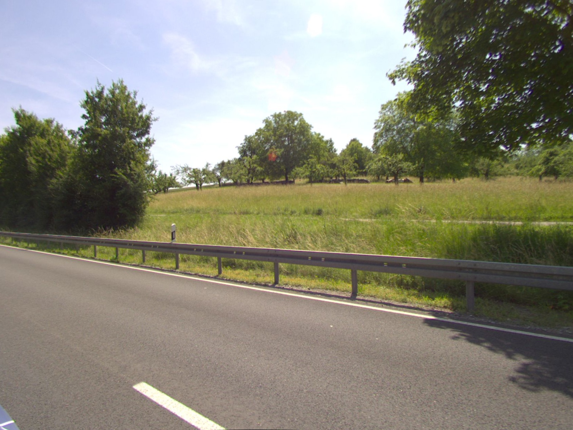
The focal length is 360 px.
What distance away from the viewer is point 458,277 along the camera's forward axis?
5.82 meters

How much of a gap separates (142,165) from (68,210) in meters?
7.20

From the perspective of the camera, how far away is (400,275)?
639cm

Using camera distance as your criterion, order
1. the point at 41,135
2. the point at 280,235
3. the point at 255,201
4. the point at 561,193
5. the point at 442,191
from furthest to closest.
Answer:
the point at 41,135
the point at 255,201
the point at 442,191
the point at 561,193
the point at 280,235

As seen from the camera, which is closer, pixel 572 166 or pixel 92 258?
pixel 92 258

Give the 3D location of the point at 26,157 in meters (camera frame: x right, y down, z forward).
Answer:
(-26.04, -5.57, 33.97)

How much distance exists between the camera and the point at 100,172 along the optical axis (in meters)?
22.7

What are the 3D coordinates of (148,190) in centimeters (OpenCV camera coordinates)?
(-951, -167, 2390)

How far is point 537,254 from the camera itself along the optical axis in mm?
8902

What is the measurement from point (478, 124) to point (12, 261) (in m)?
17.3

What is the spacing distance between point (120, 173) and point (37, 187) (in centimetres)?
1682

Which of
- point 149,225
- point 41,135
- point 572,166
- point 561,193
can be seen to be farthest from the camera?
point 572,166

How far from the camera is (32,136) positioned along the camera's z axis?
34.8 metres

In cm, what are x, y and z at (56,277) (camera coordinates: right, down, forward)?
(-661, 173, 982)

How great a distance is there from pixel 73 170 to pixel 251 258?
20.4 meters

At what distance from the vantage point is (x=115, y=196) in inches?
905

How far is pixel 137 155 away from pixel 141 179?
7.34 ft

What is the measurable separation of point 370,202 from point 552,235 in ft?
45.6

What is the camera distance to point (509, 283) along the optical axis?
17.8 feet

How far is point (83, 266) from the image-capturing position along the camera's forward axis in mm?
12293

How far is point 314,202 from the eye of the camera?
86.0ft

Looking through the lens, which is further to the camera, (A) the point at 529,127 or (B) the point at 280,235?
(B) the point at 280,235

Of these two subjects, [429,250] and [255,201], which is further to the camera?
[255,201]
